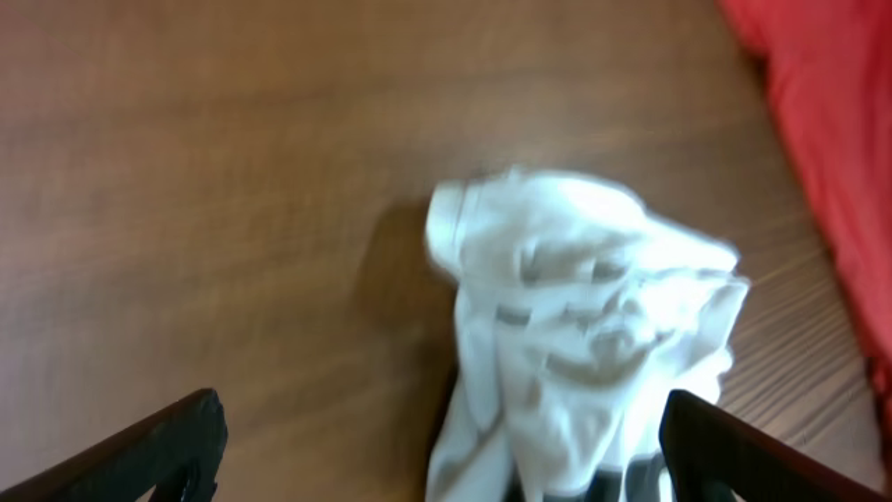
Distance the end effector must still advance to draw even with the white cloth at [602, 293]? Around 97 mm
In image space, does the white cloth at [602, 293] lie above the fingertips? Yes
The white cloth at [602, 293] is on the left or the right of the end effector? Right
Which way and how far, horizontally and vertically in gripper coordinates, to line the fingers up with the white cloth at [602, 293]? Right 68 mm, down 30 mm
